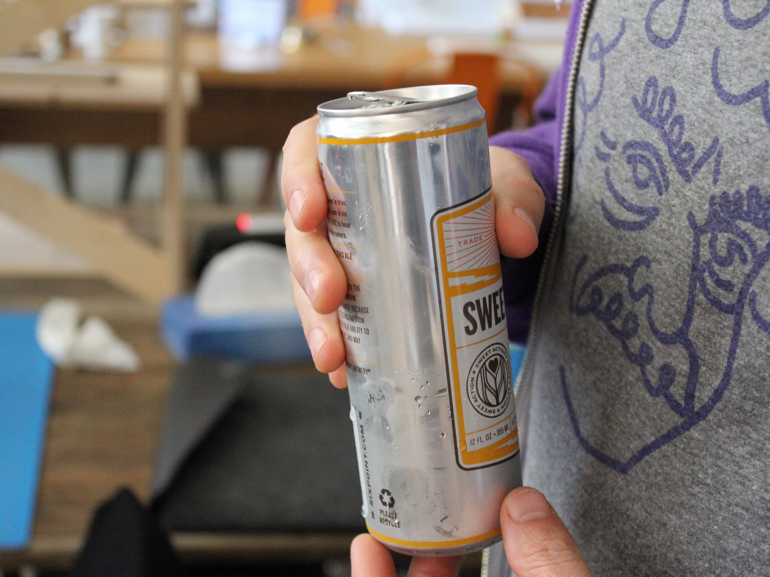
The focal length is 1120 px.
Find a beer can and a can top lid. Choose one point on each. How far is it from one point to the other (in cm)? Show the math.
Beer can: at (420, 315), depth ≈ 38.1 cm
Can top lid: at (398, 101), depth ≈ 38.6 cm
Gap in the image plane ≈ 7.4 cm
Depth gap = 38.6 - 38.1 = 0.5 cm
Total distance = sqrt(gap in the image plane^2 + depth gap^2) = sqrt(7.4^2 + 0.5^2) = 7.4 cm
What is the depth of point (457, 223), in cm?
37.9
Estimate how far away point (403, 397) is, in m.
0.389
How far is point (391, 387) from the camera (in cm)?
38.9
